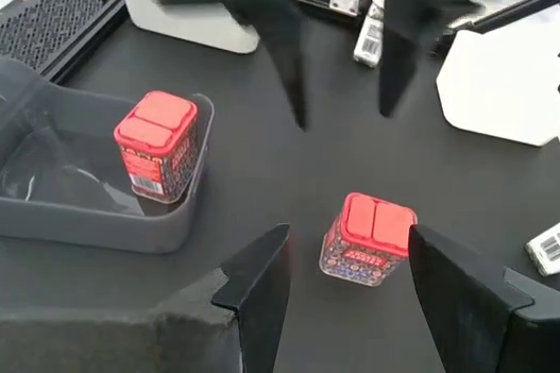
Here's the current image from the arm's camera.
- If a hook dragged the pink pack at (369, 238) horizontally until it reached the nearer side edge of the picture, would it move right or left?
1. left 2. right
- 2. right
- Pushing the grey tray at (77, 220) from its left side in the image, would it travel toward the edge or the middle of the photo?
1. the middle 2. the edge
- 1. the middle
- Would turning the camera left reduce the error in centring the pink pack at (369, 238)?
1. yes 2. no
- 2. no
